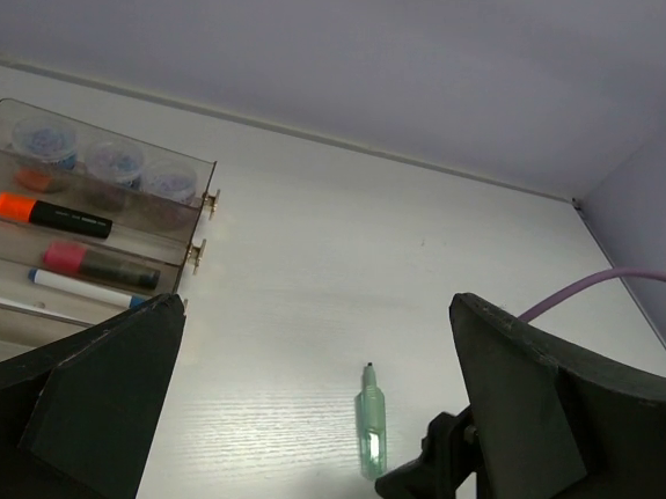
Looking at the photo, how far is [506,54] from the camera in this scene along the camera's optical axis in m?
0.725

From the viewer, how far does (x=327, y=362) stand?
489 mm

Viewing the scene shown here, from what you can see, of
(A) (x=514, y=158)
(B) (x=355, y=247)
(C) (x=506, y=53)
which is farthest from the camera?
(A) (x=514, y=158)

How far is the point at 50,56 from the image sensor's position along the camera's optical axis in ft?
2.047

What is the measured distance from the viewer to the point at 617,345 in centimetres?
72.3

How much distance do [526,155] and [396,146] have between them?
0.280m

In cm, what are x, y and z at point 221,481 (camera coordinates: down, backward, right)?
(19.4, -37.5, -9.3)

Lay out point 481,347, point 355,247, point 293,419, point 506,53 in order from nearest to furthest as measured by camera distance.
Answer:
point 481,347 < point 293,419 < point 355,247 < point 506,53

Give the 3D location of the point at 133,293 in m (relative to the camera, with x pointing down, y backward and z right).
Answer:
(0.043, -0.445, -0.196)

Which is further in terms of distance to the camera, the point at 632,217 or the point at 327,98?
the point at 632,217

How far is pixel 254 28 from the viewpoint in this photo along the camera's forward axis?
637 mm

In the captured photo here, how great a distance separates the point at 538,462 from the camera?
8.8 cm

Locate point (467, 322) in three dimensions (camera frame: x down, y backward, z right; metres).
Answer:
(0.022, -0.135, 0.040)

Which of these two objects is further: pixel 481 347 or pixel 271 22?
pixel 271 22

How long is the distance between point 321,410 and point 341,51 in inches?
20.30

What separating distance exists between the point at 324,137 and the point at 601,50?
47.8cm

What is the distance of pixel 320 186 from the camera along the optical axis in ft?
2.203

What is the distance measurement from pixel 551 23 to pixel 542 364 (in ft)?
2.525

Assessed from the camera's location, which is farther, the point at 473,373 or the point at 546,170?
the point at 546,170

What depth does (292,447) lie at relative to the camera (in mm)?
417

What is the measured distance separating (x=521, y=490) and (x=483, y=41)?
73.9 centimetres

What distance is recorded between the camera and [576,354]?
0.295ft

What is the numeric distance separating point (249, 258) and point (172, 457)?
23.2 cm
